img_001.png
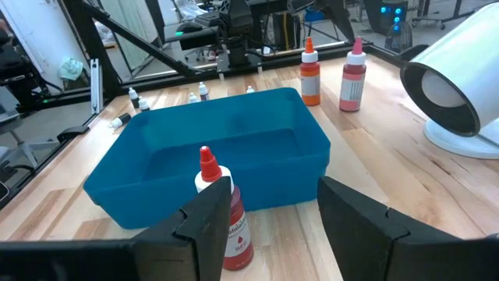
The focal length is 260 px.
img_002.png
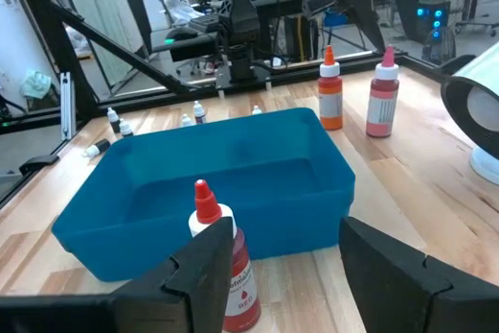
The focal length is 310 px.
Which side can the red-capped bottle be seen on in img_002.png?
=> right
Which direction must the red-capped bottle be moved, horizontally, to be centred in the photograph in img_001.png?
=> left
